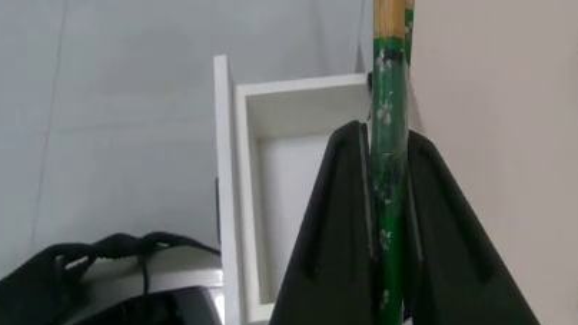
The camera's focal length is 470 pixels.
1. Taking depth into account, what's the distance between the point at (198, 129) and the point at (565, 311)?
approximately 1.01m
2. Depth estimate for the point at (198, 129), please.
approximately 1.20m
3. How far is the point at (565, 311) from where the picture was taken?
approximately 0.28m
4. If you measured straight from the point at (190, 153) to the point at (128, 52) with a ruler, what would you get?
approximately 0.38m
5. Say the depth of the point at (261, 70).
approximately 1.25m
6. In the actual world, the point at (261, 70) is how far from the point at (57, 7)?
approximately 0.66m
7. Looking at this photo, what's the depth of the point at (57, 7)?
approximately 1.43m
